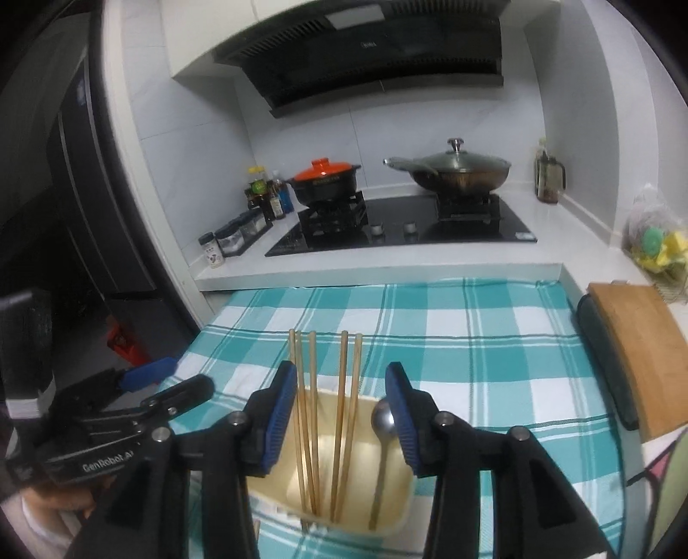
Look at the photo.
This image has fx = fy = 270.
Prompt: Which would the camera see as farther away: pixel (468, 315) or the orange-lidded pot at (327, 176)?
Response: the orange-lidded pot at (327, 176)

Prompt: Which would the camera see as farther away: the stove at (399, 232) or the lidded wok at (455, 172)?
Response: the stove

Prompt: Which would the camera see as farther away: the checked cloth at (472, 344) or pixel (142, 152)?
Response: pixel (142, 152)

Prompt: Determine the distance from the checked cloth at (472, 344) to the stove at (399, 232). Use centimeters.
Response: 37.4 cm

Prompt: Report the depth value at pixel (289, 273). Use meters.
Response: 0.644 m

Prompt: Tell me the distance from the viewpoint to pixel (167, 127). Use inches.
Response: 22.9 in

